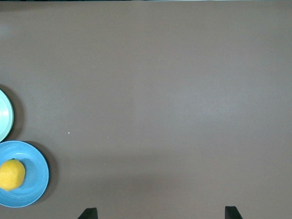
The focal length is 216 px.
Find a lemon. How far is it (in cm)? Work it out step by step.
Position in the image: (10, 174)
Endpoints: (4, 189), (18, 160)
Span in the image = √((18 − 4)² + (189 − 160)²) = 32 px
True span ≈ 8.7 cm
Depth = focal length × true span ÷ span in the image = 216 × 8.7 ÷ 32 = 58.7 cm
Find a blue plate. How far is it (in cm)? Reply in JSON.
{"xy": [37, 184], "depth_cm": 64.1}
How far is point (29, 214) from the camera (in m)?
0.659
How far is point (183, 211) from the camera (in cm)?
65.6
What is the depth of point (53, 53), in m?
0.633
